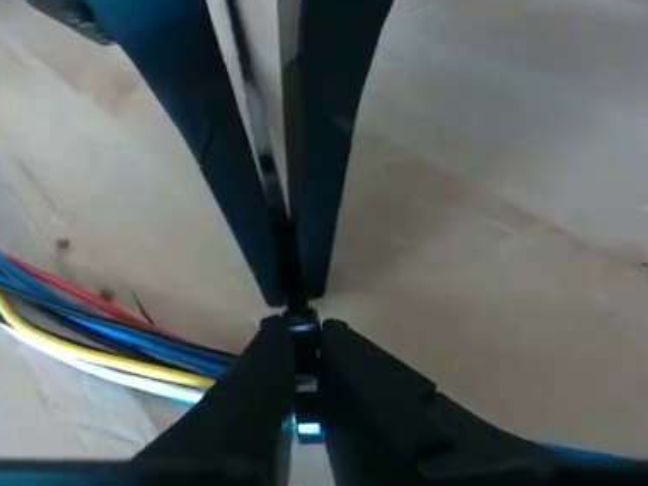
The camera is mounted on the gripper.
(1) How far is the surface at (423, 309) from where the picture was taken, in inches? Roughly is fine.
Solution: 5 inches
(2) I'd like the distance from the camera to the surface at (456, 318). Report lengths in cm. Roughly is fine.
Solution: 12 centimetres
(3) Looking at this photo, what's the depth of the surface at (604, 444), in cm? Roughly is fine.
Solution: 10 centimetres
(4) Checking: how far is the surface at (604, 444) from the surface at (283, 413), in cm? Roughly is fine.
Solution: 7 centimetres
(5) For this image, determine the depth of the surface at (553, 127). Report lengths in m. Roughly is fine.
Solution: 0.15 metres
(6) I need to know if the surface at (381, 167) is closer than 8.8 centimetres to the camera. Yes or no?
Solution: No
